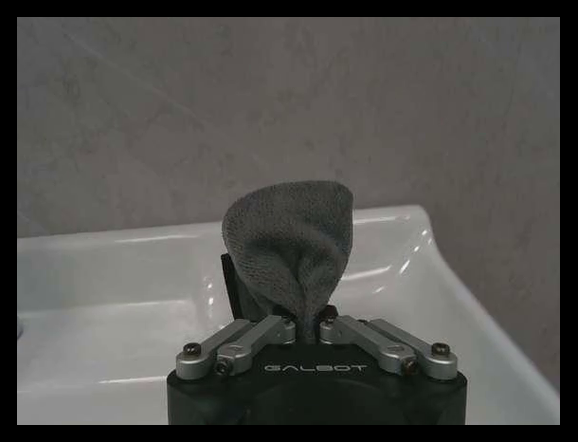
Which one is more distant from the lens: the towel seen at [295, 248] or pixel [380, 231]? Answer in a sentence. From the camera's viewpoint, the farther of the towel seen at [295, 248] and pixel [380, 231] is pixel [380, 231].
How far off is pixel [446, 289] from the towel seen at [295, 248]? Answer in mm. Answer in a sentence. The vector from the towel seen at [295, 248] to pixel [446, 289] has a length of 166mm.
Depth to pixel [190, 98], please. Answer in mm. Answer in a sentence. The camera sees pixel [190, 98] at a depth of 306mm.
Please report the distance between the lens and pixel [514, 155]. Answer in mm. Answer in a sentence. From the viewpoint of this photo, pixel [514, 155] is 353mm away.
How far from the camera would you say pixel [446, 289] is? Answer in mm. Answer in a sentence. The range from the camera to pixel [446, 289] is 286mm.
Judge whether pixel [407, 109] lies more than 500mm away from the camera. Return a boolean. False
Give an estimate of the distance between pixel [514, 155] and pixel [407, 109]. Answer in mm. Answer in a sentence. The direct distance between pixel [514, 155] and pixel [407, 109] works out to 119mm.
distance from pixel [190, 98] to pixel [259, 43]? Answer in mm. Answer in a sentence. The 3D distance between pixel [190, 98] and pixel [259, 43] comes to 71mm.
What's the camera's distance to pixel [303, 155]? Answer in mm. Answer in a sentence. The distance between the lens and pixel [303, 155] is 334mm.
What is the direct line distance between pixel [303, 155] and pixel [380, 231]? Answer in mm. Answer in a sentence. distance from pixel [303, 155] to pixel [380, 231] is roughly 100mm
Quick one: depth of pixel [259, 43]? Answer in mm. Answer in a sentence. Pixel [259, 43] lies at roughly 295mm from the camera.
